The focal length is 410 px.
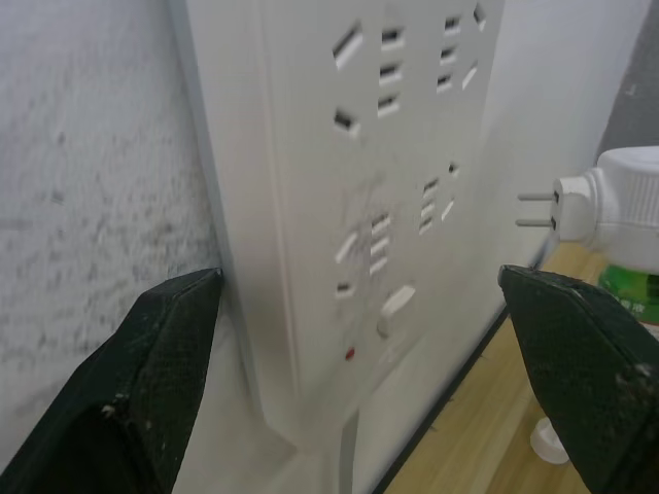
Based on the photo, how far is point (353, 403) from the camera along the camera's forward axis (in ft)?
0.448

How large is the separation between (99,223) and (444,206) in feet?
0.334

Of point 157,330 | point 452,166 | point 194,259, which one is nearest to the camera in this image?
point 157,330

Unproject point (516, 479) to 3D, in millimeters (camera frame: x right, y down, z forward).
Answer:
(132, 164, 282)

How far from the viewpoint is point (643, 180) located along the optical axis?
0.137 m

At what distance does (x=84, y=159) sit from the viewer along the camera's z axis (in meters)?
0.072

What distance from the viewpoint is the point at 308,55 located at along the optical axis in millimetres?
72

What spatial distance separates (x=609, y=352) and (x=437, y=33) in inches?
3.02

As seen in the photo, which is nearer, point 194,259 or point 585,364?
point 585,364

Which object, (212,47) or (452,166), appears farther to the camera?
(452,166)

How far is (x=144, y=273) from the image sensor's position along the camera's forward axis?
0.290 feet

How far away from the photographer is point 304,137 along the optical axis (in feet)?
0.256

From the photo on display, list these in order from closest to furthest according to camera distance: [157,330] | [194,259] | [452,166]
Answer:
1. [157,330]
2. [194,259]
3. [452,166]

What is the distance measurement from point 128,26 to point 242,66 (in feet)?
0.067

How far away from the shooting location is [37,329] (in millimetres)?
76

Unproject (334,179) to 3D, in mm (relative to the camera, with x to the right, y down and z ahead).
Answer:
(1, -14, 88)

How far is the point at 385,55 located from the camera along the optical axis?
8.5 cm

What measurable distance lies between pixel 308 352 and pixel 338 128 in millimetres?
56

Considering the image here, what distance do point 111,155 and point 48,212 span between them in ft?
0.047

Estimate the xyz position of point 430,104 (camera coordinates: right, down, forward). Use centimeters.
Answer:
(2.7, -3.6, 10.6)

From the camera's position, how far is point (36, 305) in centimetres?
7.4

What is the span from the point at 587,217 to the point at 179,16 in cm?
14.8
